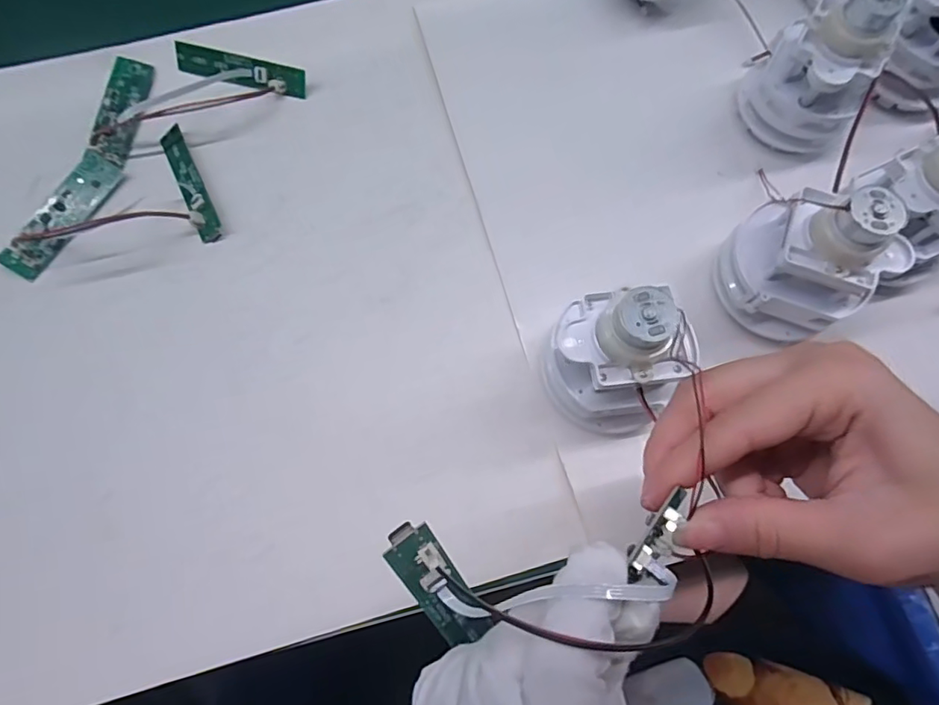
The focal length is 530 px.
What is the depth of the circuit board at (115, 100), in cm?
33.4
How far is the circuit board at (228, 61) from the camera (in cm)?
34.3
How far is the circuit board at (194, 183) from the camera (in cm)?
32.2
